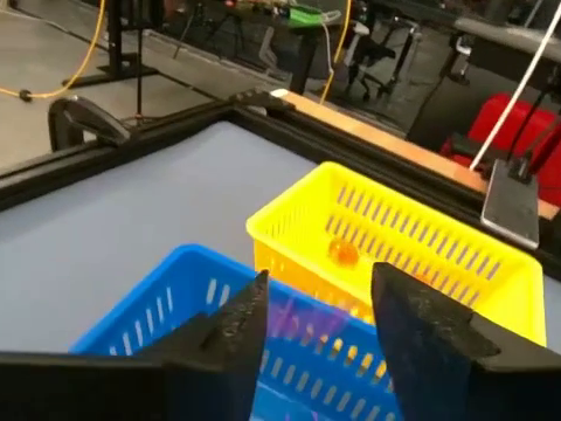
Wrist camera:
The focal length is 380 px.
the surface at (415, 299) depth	0.080 m
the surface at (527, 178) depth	0.433 m
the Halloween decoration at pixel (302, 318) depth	0.166 m
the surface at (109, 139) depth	0.301 m
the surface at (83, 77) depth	2.423 m
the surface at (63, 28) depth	3.152 m
